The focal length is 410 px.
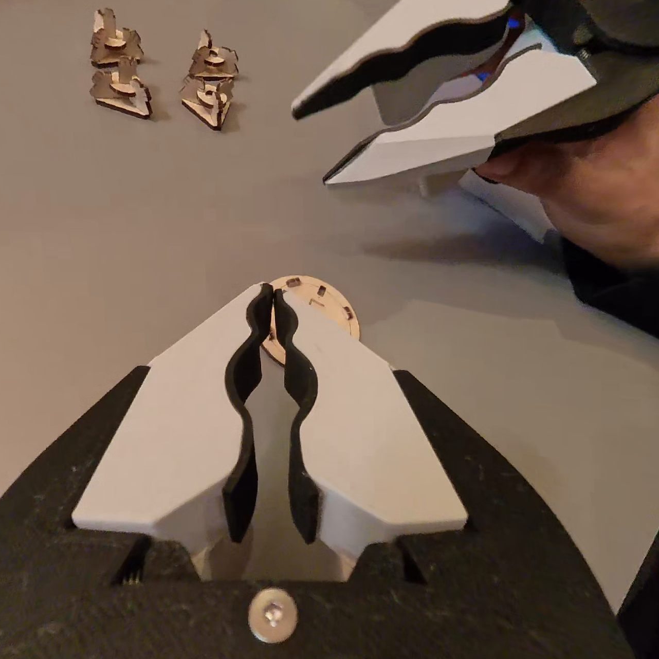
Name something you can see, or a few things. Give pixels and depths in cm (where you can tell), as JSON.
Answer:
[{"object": "round wooden disc", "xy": [326, 310]}, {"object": "grey table", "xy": [27, 187], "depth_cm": 17.4}]

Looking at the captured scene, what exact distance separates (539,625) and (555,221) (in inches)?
9.69

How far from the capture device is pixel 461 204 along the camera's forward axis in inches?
11.51

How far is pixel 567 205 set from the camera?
0.767 feet

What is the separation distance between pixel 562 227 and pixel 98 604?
0.934 ft

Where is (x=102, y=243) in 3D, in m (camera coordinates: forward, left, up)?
(0.176, 0.104, 0.039)

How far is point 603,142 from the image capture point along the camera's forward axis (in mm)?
207

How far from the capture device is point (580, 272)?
29.6 centimetres

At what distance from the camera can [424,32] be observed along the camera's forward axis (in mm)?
174

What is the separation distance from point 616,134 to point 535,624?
22.1 centimetres

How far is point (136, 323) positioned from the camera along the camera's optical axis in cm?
16.5

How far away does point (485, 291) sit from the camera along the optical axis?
10.17 inches

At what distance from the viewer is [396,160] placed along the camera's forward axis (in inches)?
6.63

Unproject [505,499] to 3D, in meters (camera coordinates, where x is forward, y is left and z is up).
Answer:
(0.072, -0.028, -0.028)
